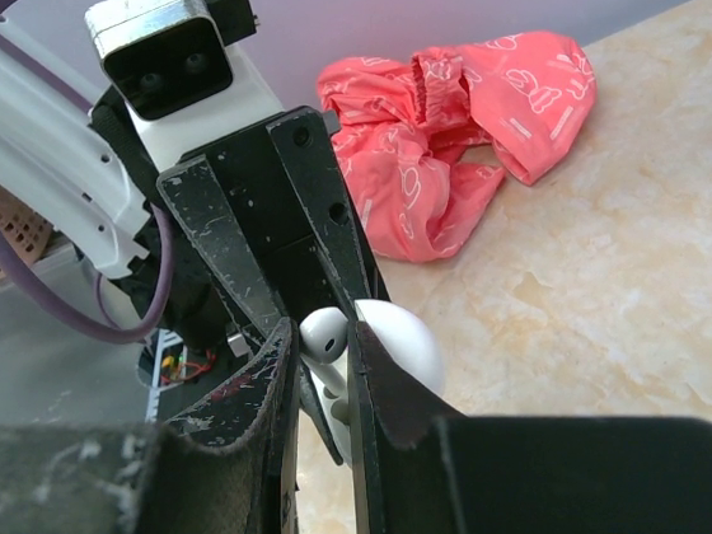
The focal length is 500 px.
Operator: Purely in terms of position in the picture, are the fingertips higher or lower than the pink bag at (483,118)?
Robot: lower
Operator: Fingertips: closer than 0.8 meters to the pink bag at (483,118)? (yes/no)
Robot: yes
